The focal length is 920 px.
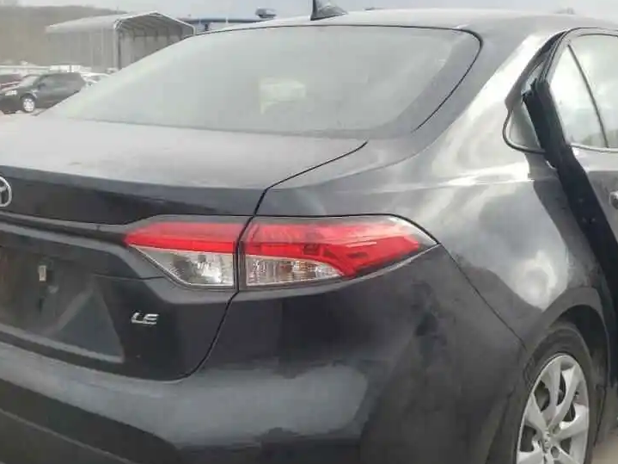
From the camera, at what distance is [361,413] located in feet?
6.82

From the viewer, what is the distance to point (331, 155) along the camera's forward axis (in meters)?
2.30

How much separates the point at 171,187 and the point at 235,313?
1.10 feet

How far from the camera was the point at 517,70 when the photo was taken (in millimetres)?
2818

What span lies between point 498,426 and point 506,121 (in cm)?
88

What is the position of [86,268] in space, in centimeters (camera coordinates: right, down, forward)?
(-54, 9, 222)

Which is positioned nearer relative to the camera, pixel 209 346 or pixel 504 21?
pixel 209 346

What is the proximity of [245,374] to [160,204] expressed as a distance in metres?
0.44

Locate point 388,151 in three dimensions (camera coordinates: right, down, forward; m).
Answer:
(0.20, -0.20, 2.34)

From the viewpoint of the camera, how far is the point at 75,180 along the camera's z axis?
88.4 inches

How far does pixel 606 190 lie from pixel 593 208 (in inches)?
4.3

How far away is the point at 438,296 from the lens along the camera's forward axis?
2.21m

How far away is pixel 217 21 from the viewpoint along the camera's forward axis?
3342 cm

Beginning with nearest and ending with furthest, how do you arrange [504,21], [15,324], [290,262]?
1. [290,262]
2. [15,324]
3. [504,21]

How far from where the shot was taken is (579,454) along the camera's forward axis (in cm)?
289

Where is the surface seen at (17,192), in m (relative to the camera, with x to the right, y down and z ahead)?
(-0.74, -0.10, 2.34)

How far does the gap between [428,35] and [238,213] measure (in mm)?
1191

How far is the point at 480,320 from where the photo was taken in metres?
2.31

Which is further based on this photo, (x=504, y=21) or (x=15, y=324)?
(x=504, y=21)

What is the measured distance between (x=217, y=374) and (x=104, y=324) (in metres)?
0.33

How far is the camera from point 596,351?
2998 millimetres

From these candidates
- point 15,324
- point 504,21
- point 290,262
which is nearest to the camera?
point 290,262

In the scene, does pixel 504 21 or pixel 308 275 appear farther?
pixel 504 21
